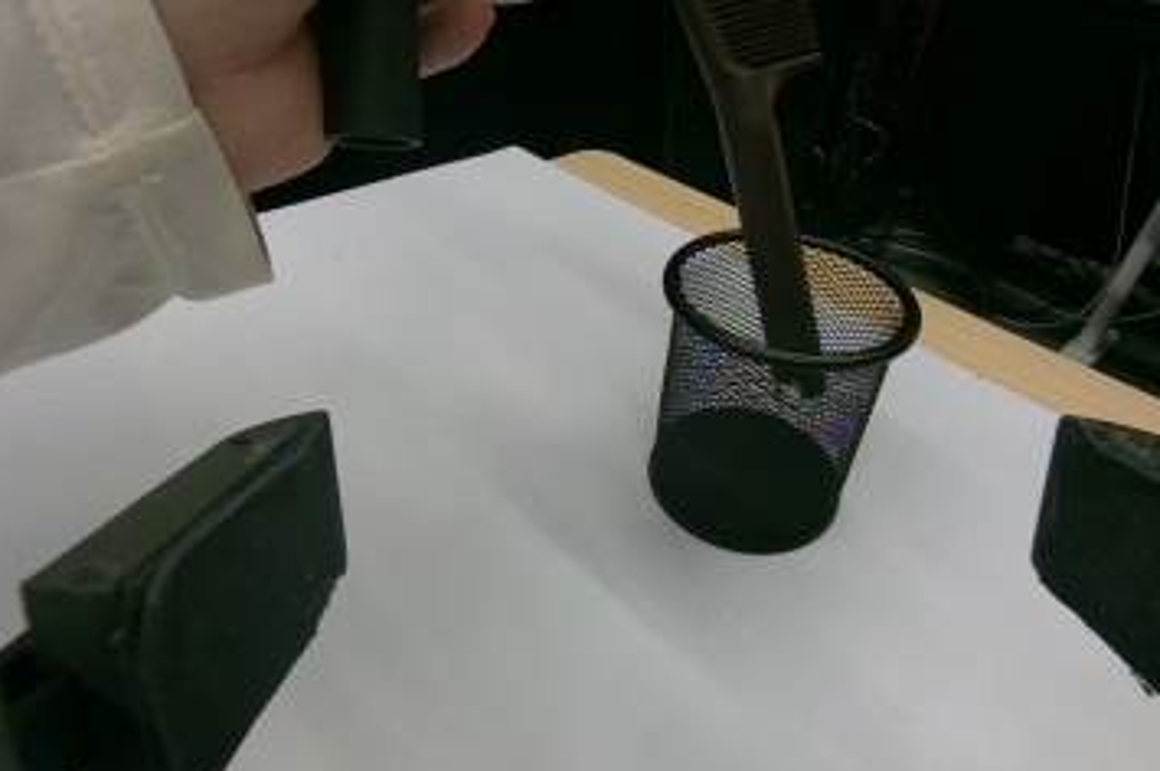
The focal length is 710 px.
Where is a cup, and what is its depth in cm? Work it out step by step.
Location: (766, 410)
Edges: (665, 386), (873, 403)
Size in pixels = √((873 − 665)² + (403 − 386)²) = 209 px
Real size ≈ 7.3 cm
Distance from the camera = focal length × real size ÷ size in pixels = 710 × 7.3 ÷ 209 = 24.8 cm
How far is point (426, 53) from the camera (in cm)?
18.7
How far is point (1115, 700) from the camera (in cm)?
24.1
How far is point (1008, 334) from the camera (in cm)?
45.5
